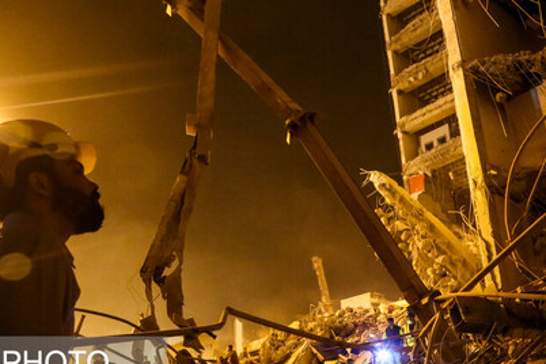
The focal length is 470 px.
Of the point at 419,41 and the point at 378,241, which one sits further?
the point at 419,41

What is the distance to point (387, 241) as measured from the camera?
13.7 feet

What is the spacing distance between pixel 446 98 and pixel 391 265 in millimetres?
21510

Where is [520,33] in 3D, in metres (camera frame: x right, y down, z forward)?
(8.95, -5.34, 16.89)

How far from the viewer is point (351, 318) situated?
723 inches

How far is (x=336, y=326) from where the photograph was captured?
17.5 metres

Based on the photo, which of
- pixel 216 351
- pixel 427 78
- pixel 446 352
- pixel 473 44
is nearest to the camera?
pixel 446 352

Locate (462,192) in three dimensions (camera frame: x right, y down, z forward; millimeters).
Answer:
(7641, 420, 18652)

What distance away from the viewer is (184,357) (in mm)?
3353

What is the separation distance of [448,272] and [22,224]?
12857 millimetres

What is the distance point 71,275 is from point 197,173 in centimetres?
157

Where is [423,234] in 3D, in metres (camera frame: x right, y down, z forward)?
(4.44, 1.55, 13.68)

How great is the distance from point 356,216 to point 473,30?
13.7 m

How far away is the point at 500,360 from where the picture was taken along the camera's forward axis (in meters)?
4.70

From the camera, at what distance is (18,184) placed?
2.06 metres

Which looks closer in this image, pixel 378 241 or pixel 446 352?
pixel 378 241

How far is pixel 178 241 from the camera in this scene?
10.6 ft

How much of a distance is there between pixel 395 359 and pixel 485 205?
4.79m

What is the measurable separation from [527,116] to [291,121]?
39.3 ft

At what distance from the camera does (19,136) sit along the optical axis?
2.10m

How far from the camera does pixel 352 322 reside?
1784 centimetres

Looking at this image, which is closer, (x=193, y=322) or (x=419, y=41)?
(x=193, y=322)

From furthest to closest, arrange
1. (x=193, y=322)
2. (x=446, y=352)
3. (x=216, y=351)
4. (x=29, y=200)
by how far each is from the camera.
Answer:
(x=216, y=351) > (x=446, y=352) > (x=193, y=322) > (x=29, y=200)
